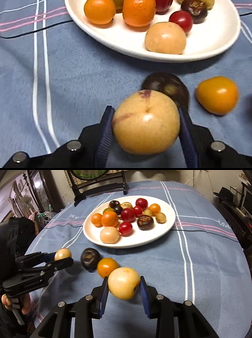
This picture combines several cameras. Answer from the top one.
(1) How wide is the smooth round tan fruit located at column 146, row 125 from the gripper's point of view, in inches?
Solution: Around 1.5 inches.
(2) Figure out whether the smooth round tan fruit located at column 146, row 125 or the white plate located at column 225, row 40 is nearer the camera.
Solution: The smooth round tan fruit.
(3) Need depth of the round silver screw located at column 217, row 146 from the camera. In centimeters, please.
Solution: Around 7.6 centimeters.
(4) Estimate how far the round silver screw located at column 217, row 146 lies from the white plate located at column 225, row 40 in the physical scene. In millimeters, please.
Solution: Around 176 millimeters.
